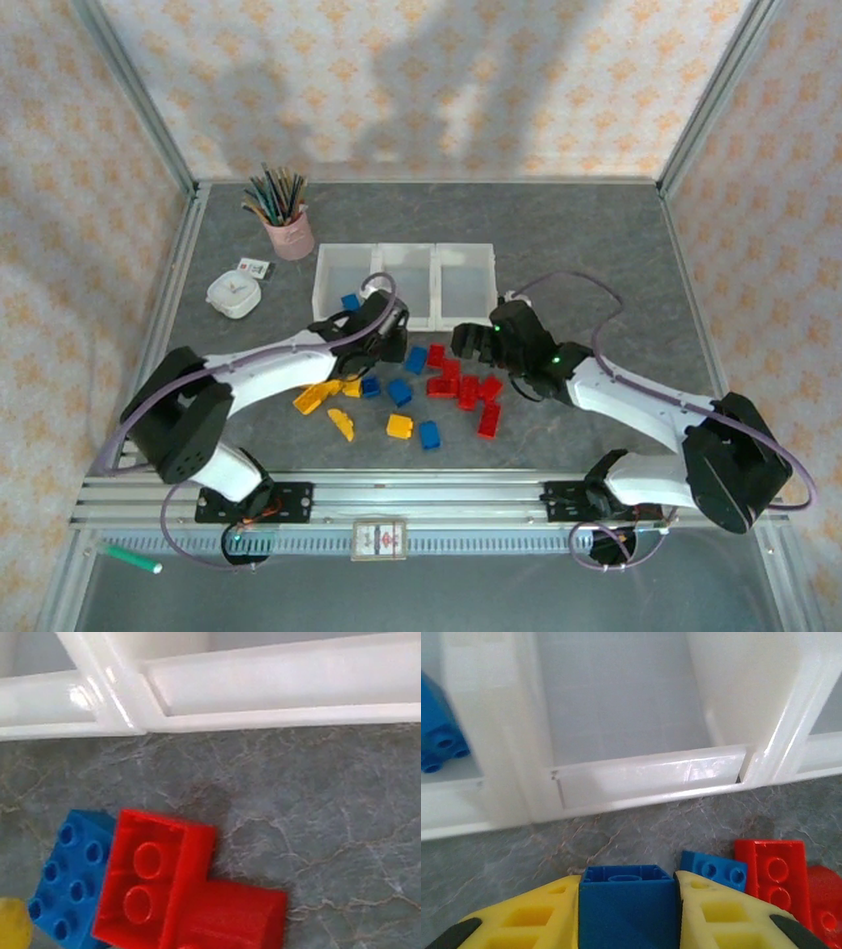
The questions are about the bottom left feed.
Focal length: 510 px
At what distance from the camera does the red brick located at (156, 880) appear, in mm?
194 millimeters

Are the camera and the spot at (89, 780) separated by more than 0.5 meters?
No

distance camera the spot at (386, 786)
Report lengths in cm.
16.9 centimeters

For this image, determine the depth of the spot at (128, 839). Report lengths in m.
0.199 meters

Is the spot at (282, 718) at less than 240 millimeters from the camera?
Yes

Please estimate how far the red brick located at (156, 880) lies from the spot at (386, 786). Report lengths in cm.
8.9 centimeters

